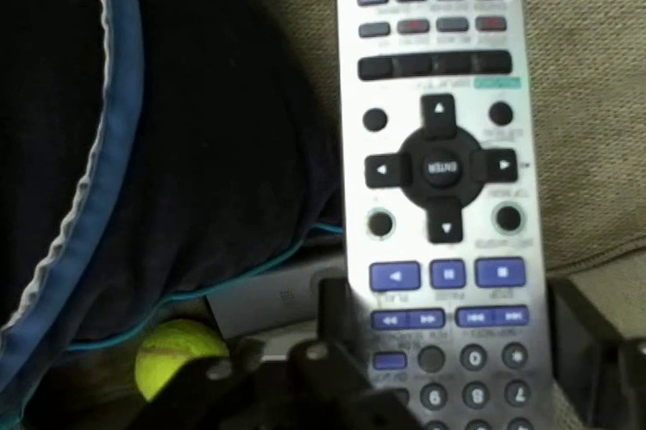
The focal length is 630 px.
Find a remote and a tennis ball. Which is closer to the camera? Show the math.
Remote: at (442, 210), depth: about 16.8 cm
Tennis ball: at (181, 339), depth: about 41.9 cm
Comparison: 16.8 < 41.9
Closer: remote
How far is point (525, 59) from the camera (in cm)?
17.3
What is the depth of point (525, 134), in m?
0.170
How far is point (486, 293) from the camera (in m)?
0.166
